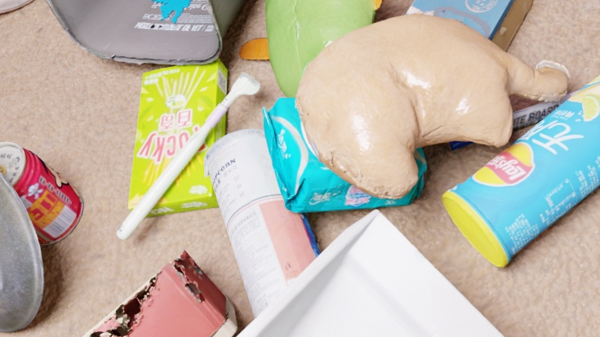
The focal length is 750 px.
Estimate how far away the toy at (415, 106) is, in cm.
58.1
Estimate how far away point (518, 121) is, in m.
0.64
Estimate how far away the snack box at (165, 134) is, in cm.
72.9
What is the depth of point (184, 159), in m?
0.68
